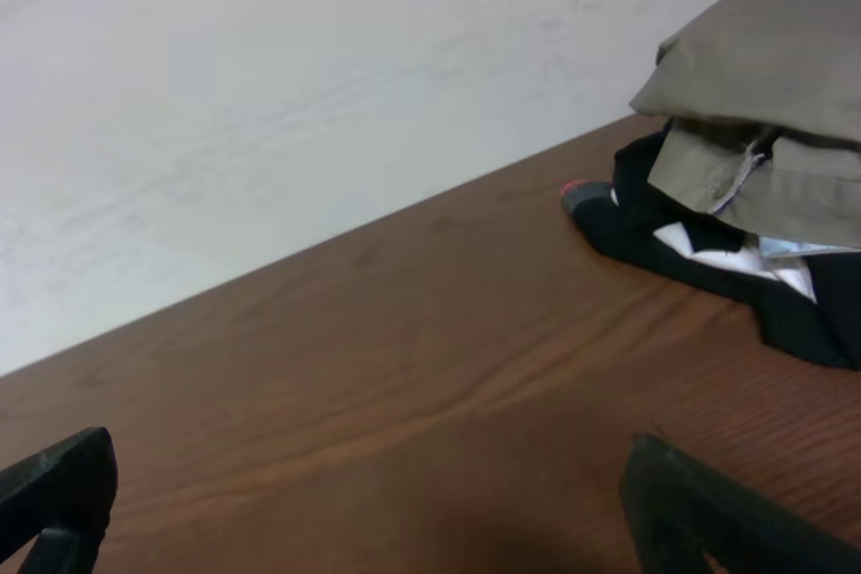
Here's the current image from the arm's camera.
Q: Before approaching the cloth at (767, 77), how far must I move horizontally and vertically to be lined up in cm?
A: The horizontal and vertical correction to target the cloth at (767, 77) is 21.0cm to the right and 5.9cm up.
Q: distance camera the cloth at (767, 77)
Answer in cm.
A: The photo places the cloth at (767, 77) at a depth of 27.1cm.
